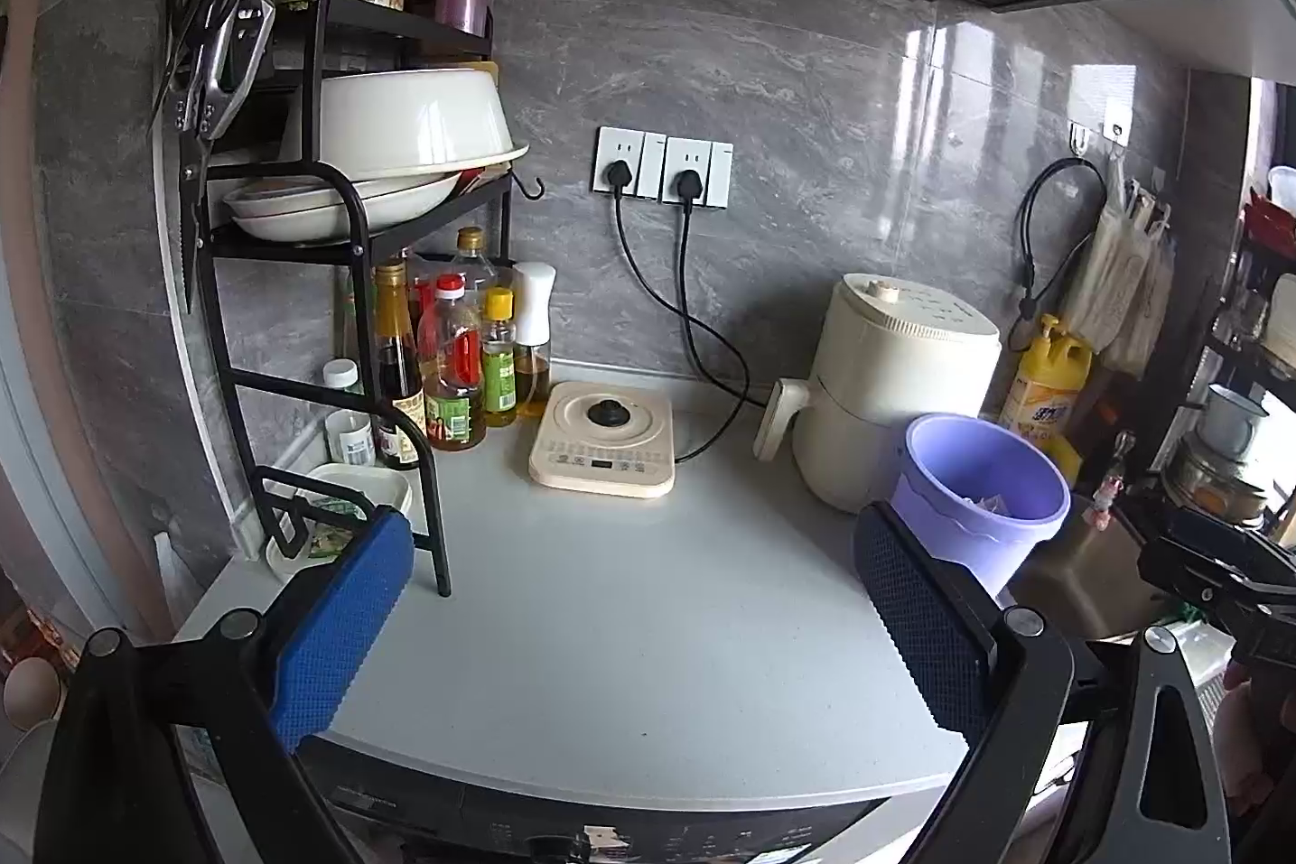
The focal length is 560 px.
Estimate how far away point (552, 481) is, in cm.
61.7
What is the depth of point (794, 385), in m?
0.65
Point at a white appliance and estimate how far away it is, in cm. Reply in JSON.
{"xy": [602, 437], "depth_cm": 69.2}
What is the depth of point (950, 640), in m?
0.07
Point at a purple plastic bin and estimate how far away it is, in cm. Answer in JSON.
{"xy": [958, 461], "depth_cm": 55.0}
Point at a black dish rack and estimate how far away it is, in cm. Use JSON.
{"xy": [326, 9], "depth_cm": 27.0}
